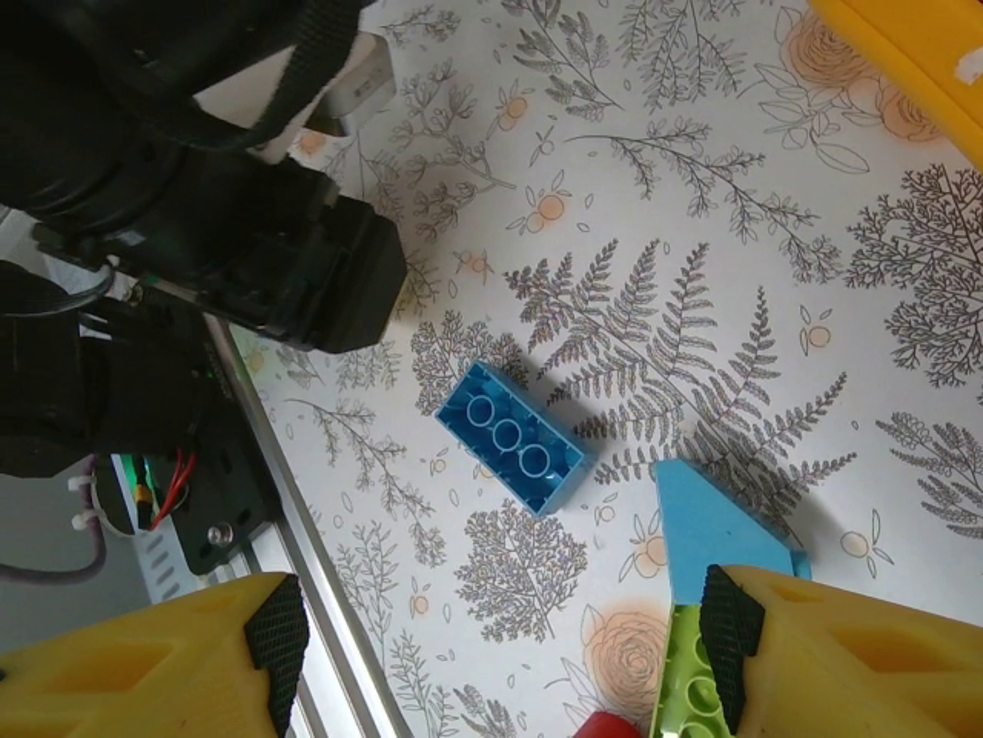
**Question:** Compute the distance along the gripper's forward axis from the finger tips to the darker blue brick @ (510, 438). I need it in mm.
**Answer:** About 143mm along the axis.

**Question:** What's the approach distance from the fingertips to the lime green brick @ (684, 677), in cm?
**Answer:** 7.6cm from the fingertips.

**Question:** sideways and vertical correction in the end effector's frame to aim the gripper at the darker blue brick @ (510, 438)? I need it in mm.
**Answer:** You'd move 6mm right and 59mm down.

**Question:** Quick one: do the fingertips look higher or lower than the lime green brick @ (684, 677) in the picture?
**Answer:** In the picture, the fingertips appear higher than the lime green brick @ (684, 677).

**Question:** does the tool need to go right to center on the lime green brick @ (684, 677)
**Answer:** Yes.

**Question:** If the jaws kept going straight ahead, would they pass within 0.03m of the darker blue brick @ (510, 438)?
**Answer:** No.

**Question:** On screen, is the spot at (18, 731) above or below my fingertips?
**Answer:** In the frame, the spot at (18, 731) is below the fingertips.

